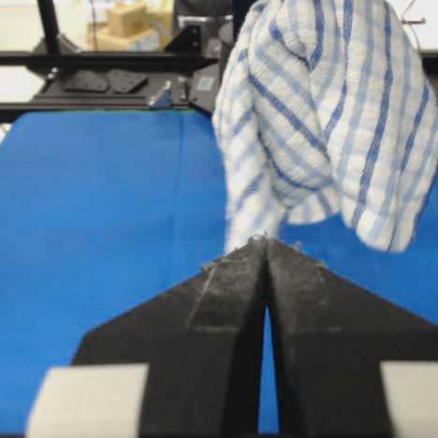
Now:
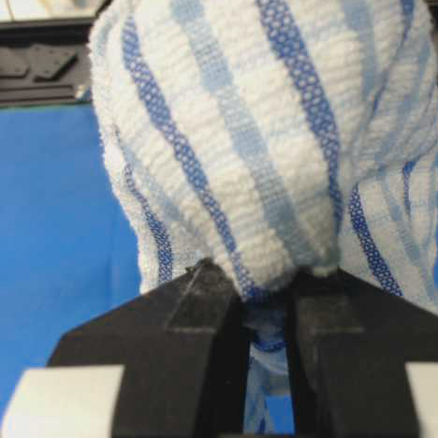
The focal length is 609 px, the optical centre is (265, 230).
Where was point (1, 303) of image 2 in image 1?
[89, 237]
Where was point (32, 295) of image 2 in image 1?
[112, 233]
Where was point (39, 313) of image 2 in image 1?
[118, 245]
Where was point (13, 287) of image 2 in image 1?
[98, 228]
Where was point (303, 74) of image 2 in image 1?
out of view
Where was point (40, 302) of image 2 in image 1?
[119, 238]
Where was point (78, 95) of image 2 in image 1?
[150, 104]
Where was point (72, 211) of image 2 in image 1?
[144, 182]
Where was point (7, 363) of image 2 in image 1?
[93, 274]
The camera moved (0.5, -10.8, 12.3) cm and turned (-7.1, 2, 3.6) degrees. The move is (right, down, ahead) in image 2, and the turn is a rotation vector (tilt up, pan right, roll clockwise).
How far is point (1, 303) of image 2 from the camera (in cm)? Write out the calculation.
Match in image 1: (89, 237)
Lens distortion: small
Without the rotation = (89, 237) rotated by (7.1, -2, -3.6) degrees = (63, 173)
Parallax in y = 173 − 303 = -130 px
Pixels from centre = 173 − 230 = -57 px
Depth = (focal length × move down − pixels from centre × move ahead) / parallax = (609 × (-10.8) − (-57) × 12.3) / (-130) = (-6577.2 − (-701.1)) / (-130) = -5876.1 / (-130) = 45.2 cm
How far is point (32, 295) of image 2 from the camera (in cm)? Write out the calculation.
Match in image 1: (112, 233)
Lens distortion: small
Without the rotation = (112, 233) rotated by (7.1, -2, -3.6) degrees = (86, 167)
Parallax in y = 167 − 295 = -128 px
Pixels from centre = 167 − 230 = -63 px
Depth = (focal length × move down − pixels from centre × move ahead) / parallax = (609 × (-10.8) − (-63) × 12.3) / (-128) = (-6577.2 − (-774.9)) / (-128) = -5802.3 / (-128) = 45.3 cm
